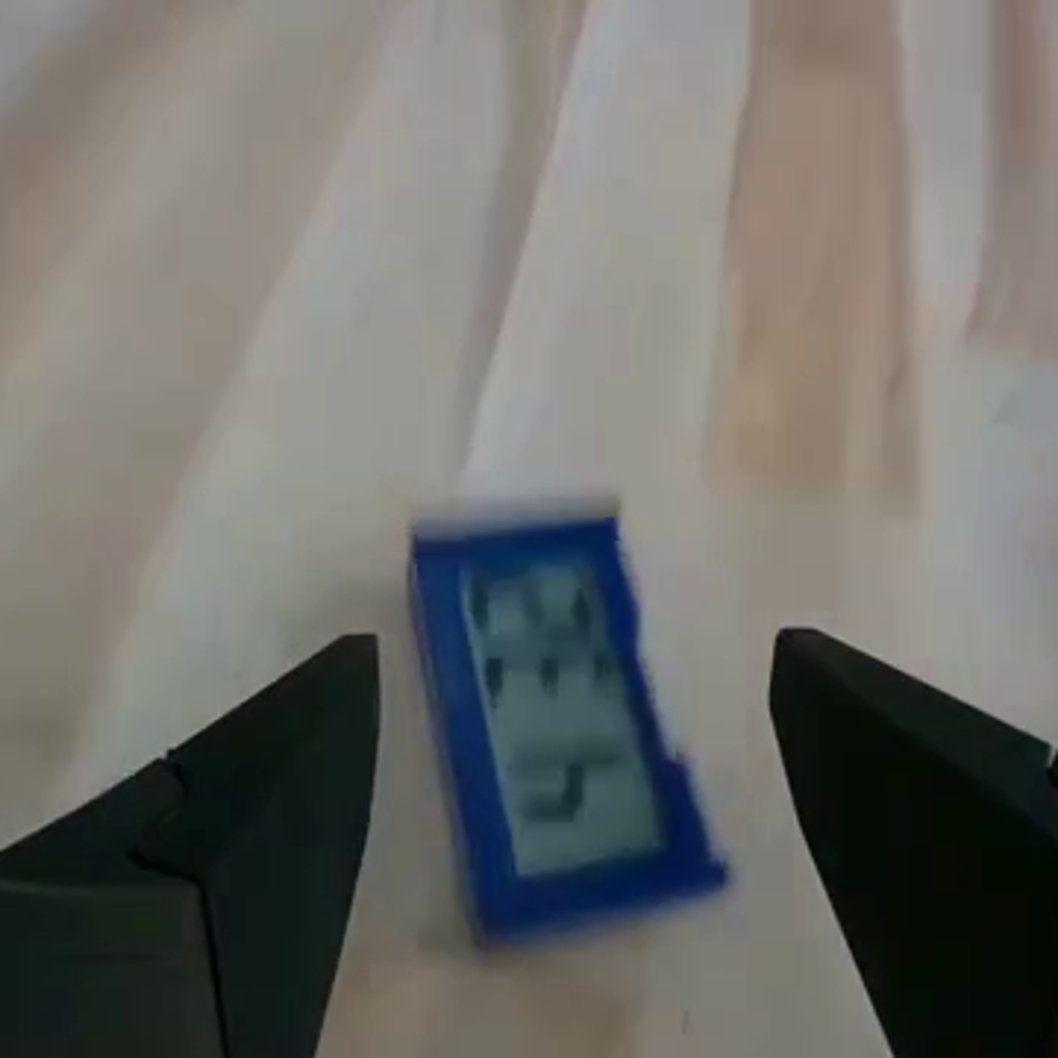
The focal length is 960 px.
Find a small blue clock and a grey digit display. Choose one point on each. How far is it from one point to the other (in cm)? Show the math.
Small blue clock: at (580, 827), depth ≈ 13.6 cm
Grey digit display: at (553, 692), depth ≈ 14.6 cm
Difference across the image ≈ 1.8 cm
Depth difference = 14.6 − 13.6 = 1.0 cm
Distance = √(difference across the image² + depth difference²) = √(1.8² + 1.0²) = 2.1 cm
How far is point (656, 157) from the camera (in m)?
0.237
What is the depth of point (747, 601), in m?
0.173
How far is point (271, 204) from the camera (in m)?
0.216
